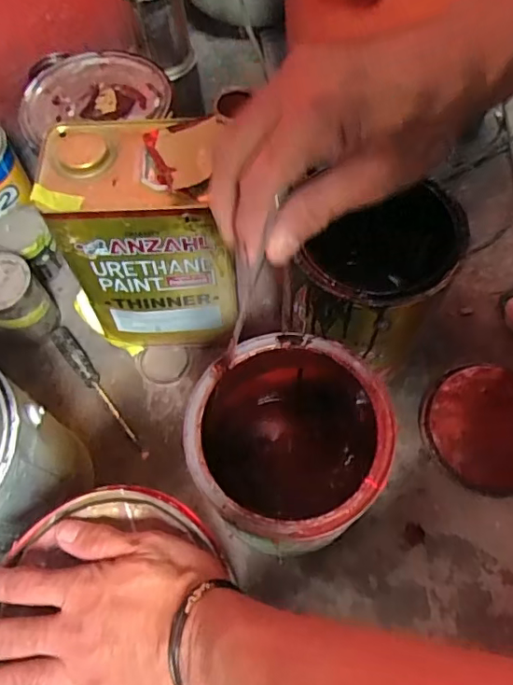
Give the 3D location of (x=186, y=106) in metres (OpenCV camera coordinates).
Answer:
(-0.094, -0.314, 0.727)

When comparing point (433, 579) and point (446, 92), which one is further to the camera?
point (433, 579)

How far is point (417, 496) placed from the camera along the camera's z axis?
0.58 metres

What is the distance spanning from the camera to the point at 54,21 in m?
0.69

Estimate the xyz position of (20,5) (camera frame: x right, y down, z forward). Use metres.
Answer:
(-0.283, -0.406, 0.656)

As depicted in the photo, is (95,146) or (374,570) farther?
(374,570)

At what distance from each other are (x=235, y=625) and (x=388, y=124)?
25.5 centimetres

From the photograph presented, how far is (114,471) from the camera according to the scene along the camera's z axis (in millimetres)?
604

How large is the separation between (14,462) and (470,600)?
17.76 inches

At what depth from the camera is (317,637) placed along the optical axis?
22.7cm

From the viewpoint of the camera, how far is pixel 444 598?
546 millimetres

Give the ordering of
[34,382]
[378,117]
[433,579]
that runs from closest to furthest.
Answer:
[378,117], [433,579], [34,382]

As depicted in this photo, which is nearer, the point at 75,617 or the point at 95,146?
the point at 75,617

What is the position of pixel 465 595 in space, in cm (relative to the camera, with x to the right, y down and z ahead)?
(21.0, 25.4, 54.7)

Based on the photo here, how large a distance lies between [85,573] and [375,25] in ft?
1.94

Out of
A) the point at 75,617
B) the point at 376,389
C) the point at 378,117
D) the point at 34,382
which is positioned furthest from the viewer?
the point at 34,382

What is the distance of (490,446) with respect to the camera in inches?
23.51

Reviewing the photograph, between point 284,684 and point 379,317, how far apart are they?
323 mm

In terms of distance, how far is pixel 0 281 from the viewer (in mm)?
590

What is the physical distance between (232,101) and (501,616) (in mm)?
692

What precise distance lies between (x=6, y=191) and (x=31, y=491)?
0.37m

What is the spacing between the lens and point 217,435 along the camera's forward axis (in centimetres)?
57.3

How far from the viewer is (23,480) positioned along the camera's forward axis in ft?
1.41
